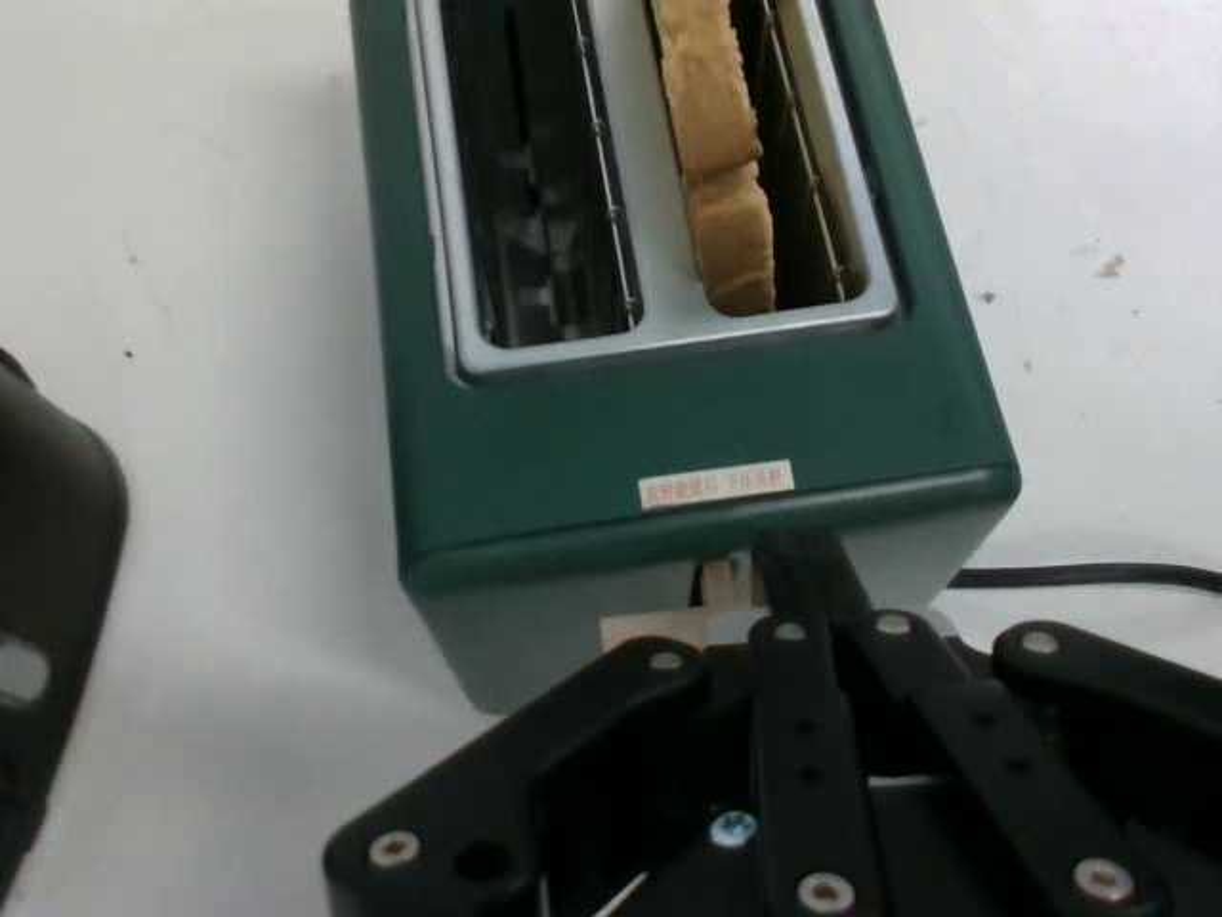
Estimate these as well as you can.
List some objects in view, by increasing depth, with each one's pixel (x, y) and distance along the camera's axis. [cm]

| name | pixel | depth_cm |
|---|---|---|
| black plastic object | [848, 757] | 11.4 |
| bread slice | [713, 117] | 21.4 |
| green toaster | [577, 436] | 22.6 |
| black plastic object | [62, 490] | 34.6 |
| black plastic object | [1100, 572] | 37.1 |

